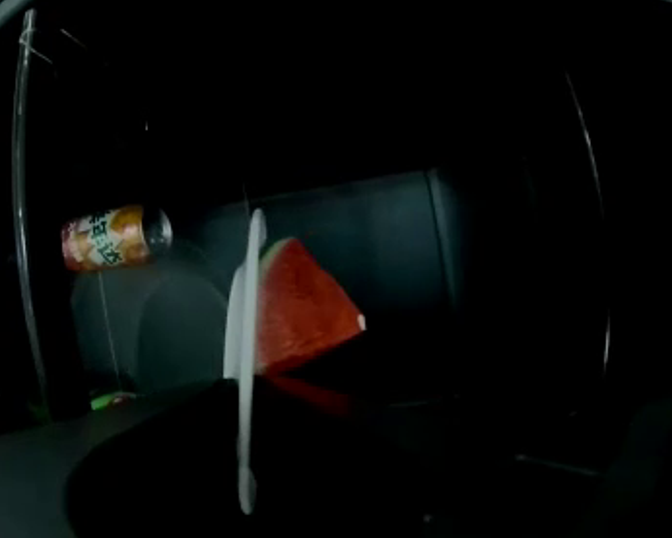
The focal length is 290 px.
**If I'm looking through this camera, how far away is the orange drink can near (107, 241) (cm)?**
21.6

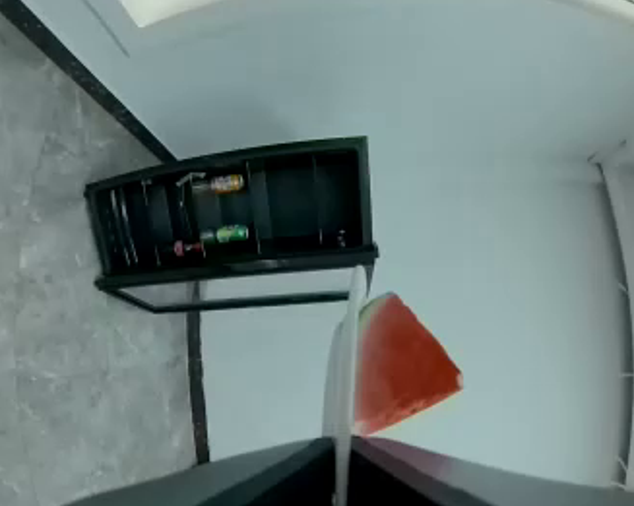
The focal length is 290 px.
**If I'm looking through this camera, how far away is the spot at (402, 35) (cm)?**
85.8

